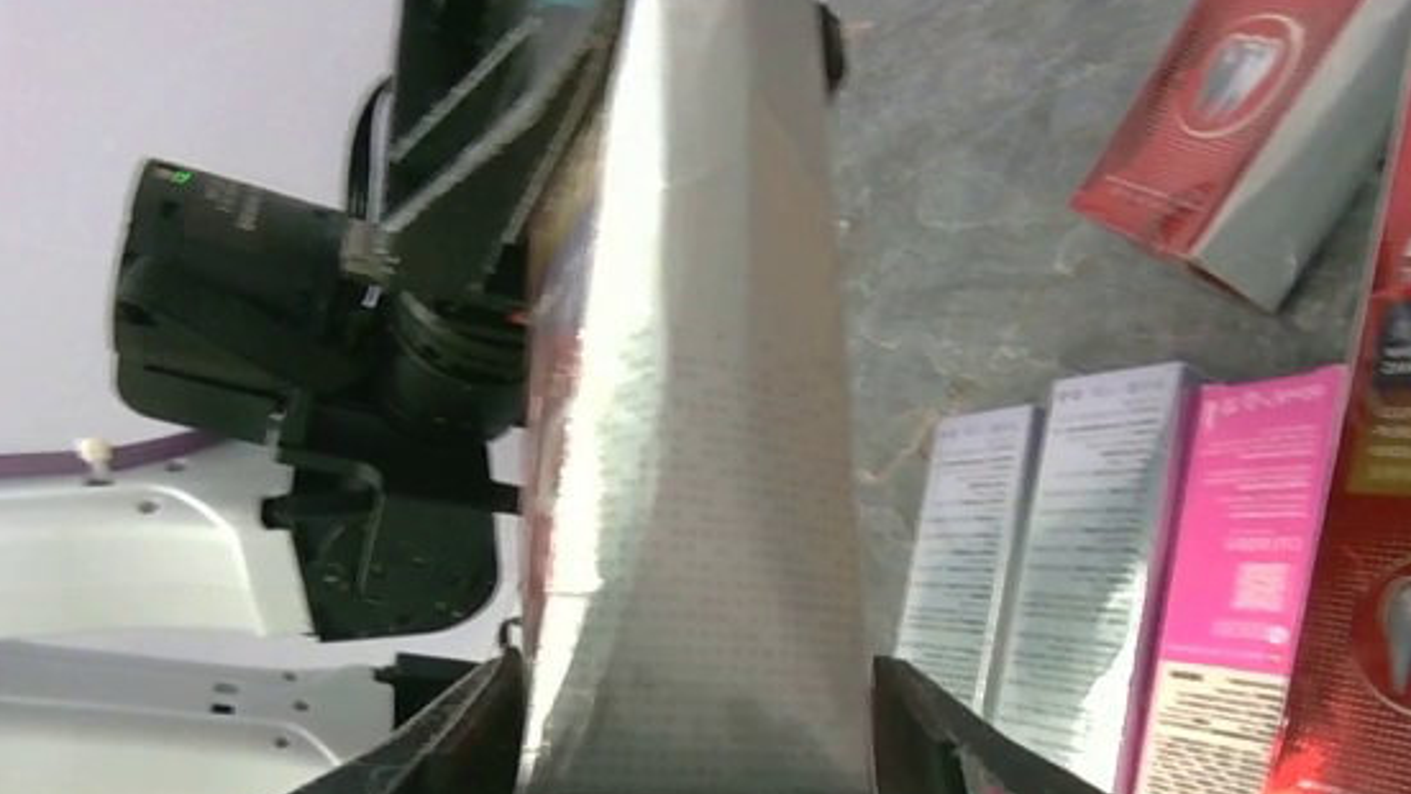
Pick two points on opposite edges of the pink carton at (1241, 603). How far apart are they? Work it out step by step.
Real size ≈ 3.2 cm
Opposite edges: (1169, 592), (1301, 612)
Apparent size = √((1301 - 1169)² + (612 - 592)²) = 134 px
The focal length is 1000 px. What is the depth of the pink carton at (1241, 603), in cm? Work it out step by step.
Distance = focal length × real size / apparent size = 1000 × 3.2 / 134 = 23.9 cm
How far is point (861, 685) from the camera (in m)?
0.112
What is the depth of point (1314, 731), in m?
0.210
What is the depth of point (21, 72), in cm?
53.5
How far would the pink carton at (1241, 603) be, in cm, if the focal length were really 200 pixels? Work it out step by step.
Distance = focal length × real size / apparent size = 200 × 3.2 / 134 = 4.8 cm
